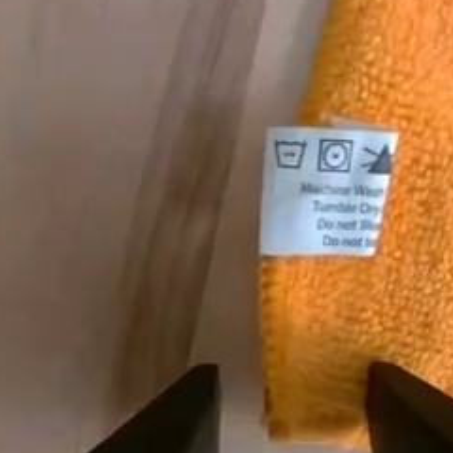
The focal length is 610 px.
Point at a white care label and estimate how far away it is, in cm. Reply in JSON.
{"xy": [327, 189], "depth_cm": 9.9}
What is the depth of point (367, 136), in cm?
9.8
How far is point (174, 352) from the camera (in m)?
0.106
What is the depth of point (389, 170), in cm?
10.0
